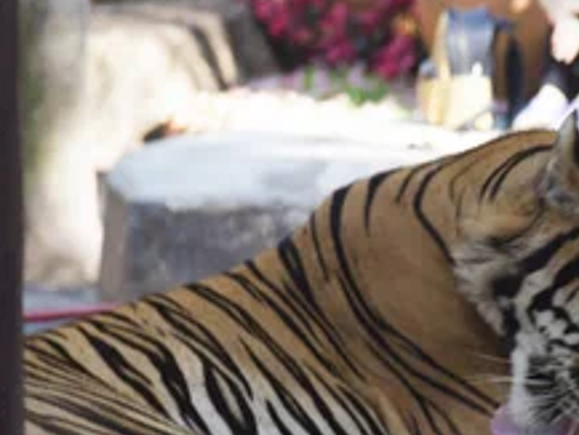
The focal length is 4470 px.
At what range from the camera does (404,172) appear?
6.98m

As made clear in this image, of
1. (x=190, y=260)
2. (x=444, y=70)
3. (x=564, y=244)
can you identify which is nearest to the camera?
(x=564, y=244)

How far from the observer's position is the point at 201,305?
6811 millimetres

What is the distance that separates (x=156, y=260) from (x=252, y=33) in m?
10.3

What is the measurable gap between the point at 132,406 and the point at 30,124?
32.6ft

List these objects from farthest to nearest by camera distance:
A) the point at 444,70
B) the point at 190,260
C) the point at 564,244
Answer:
the point at 444,70, the point at 190,260, the point at 564,244

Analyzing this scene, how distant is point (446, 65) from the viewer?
53.8 ft

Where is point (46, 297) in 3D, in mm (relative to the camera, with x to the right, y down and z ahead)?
(-860, 284, 15882)

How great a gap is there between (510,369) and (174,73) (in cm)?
1399

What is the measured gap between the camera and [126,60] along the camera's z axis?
19989mm

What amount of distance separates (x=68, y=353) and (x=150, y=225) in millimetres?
6040

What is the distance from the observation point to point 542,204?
642 centimetres

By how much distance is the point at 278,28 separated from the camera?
22816 mm

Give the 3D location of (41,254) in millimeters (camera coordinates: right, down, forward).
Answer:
(-910, 138, 16447)

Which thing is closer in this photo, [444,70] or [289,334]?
[289,334]

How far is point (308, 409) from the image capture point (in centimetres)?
654

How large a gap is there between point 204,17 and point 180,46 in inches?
39.6

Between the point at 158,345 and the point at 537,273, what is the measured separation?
1.94 ft

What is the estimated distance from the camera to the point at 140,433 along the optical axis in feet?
20.0

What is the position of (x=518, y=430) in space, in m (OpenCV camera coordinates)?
(0.34, 0.31, 6.55)

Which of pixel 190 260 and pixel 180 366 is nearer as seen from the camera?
pixel 180 366

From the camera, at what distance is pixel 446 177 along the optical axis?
676 centimetres
